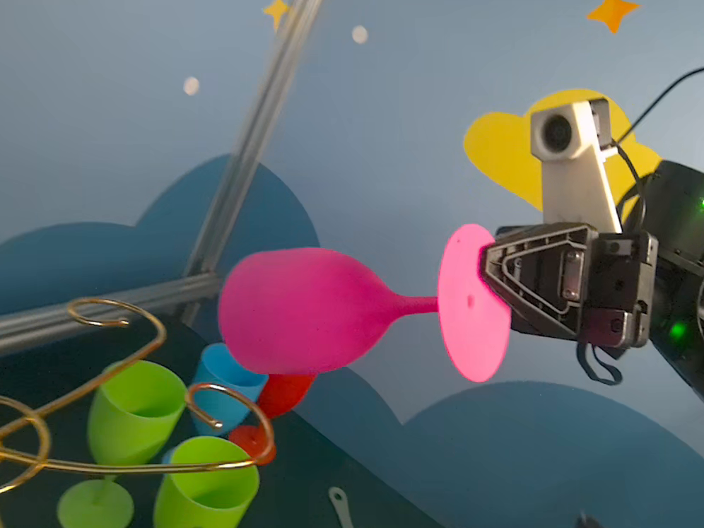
Does the camera see point column 353, row 215 at a greater distance than point column 249, row 278? Yes or no? Answer: Yes.
Does the camera see point column 320, row 262 at a greater distance than point column 644, row 443? Yes or no? Answer: No.
Does the camera see point column 493, row 437 at a greater distance than point column 628, row 8? Yes or no? Answer: Yes.
Say the depth of point column 437, row 74. Answer: 74.5 centimeters.
